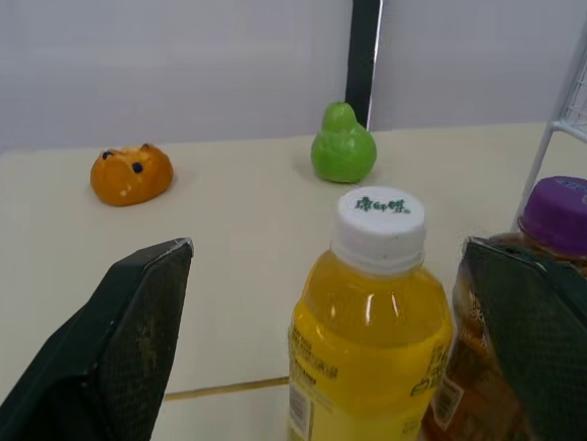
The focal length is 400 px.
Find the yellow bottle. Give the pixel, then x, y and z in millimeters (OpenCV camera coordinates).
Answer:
(371,335), at (24, 35, 123)

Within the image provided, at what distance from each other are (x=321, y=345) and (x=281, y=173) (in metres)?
0.360

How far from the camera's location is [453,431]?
19.0 cm

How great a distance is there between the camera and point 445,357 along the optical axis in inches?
5.36

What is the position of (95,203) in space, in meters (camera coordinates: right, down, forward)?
(-0.209, -0.017, 0.420)

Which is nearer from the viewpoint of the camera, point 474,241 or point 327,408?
point 474,241

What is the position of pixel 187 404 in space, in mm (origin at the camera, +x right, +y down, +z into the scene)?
(-61, 106, 231)

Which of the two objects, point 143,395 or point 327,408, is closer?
point 143,395

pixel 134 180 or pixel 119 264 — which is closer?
pixel 119 264

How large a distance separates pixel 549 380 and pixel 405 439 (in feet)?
0.302

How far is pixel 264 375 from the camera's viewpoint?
9.70 inches

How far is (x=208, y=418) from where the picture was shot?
0.736 feet

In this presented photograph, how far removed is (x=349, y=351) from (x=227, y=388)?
14.2 cm

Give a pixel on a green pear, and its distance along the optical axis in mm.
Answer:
[343,147], 432 mm

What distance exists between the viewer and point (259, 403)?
0.232 meters

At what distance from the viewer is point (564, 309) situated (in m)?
0.066

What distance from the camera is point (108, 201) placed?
0.408 m

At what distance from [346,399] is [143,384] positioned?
8.2cm

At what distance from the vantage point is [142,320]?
0.069 metres
